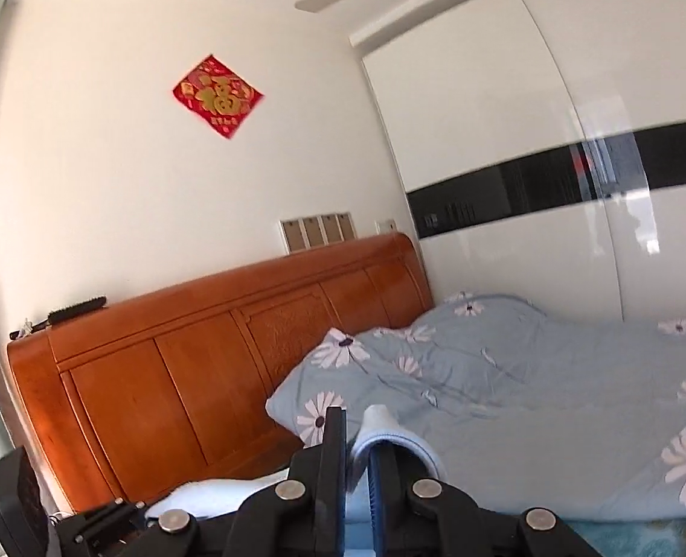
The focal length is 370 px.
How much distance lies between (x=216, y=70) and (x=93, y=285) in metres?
1.048

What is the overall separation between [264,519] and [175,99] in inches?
60.64

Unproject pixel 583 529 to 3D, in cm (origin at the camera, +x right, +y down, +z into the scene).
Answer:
(44.7, 44.6, 45.2)

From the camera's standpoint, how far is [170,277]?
44.83 inches

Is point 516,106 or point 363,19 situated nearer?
point 516,106

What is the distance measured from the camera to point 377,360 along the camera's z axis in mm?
1088

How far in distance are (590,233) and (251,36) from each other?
6.259 feet

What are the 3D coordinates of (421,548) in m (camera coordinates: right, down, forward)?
(0.015, 0.050, 0.055)

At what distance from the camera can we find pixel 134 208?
3.552 feet

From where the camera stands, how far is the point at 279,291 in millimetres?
1263

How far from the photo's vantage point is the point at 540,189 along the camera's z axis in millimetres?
1614

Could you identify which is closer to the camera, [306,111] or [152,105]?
[152,105]

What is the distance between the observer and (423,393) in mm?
1018

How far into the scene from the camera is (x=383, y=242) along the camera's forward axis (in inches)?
69.61

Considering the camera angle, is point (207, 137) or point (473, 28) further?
point (473, 28)

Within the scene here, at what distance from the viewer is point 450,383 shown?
42.52 inches

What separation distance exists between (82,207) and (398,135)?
173.3 cm
